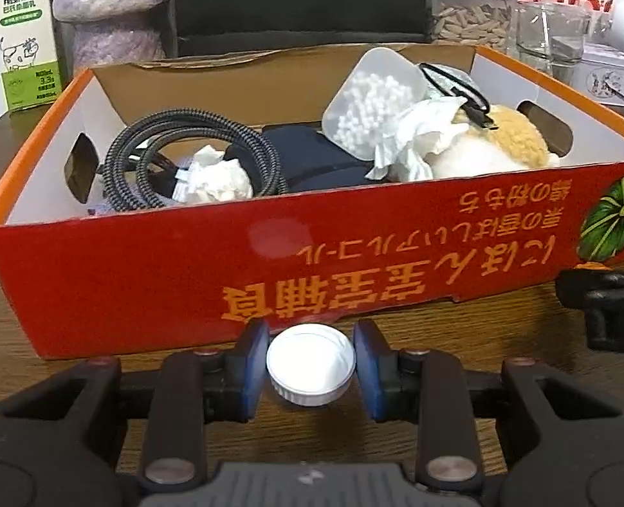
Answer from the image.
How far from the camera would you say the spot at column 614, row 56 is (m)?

0.461 m

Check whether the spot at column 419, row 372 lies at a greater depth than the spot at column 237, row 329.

No

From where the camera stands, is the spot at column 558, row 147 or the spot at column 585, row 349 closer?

The spot at column 585, row 349

